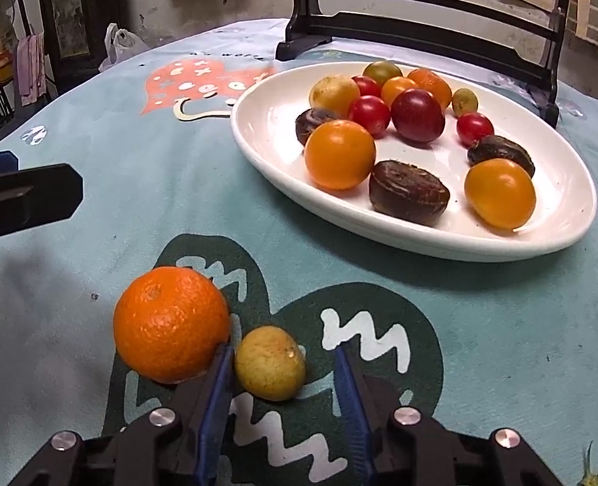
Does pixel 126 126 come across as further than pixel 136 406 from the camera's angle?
Yes

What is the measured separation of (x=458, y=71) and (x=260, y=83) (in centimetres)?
31.2

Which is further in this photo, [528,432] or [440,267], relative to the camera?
[440,267]

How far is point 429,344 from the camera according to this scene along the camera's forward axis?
131mm

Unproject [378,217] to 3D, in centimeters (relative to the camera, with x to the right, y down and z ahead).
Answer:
(3.1, -1.0, 12.9)

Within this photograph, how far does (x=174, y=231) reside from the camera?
17.9 cm

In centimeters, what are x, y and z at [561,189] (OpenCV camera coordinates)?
(18.6, -4.2, 18.7)

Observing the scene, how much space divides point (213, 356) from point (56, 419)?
8.3 centimetres

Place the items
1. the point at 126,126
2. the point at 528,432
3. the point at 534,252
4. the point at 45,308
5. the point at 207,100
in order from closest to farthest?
1. the point at 528,432
2. the point at 534,252
3. the point at 45,308
4. the point at 126,126
5. the point at 207,100

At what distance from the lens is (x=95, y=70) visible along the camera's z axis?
1192mm

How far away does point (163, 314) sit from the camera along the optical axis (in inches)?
4.20

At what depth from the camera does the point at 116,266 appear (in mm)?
164

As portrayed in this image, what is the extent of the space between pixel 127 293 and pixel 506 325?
0.537 ft

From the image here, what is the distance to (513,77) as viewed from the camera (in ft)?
1.114

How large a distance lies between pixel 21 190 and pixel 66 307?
96 mm

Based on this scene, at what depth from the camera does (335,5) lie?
905 millimetres

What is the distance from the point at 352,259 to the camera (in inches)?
6.42

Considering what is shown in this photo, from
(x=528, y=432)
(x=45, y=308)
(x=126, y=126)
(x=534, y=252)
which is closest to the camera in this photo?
(x=528, y=432)

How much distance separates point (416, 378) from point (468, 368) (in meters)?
0.024

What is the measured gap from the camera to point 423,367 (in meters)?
0.124

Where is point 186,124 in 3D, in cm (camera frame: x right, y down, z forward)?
(-9.4, -10.2, 26.7)

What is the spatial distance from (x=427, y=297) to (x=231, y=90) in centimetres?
27.3

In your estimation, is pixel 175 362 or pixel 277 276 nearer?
pixel 175 362
